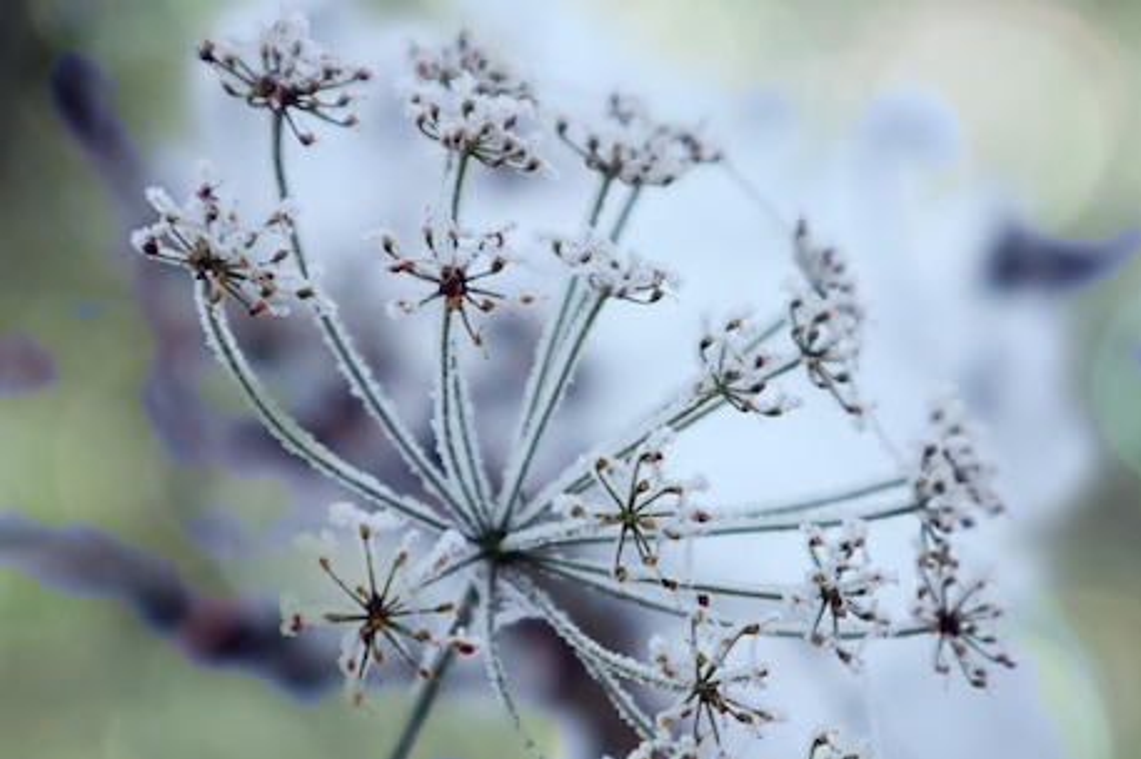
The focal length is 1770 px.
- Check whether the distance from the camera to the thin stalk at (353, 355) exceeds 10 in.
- no
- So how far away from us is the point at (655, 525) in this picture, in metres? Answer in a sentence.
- The range from the camera to the point at (655, 525) is 0.146 m.
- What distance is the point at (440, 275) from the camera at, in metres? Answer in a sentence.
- The distance between the lens and the point at (440, 275) is 0.145 m.
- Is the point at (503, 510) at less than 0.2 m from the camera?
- yes
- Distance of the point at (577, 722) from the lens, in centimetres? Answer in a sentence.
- In camera coordinates, the point at (577, 722) has a depth of 22.1 cm.
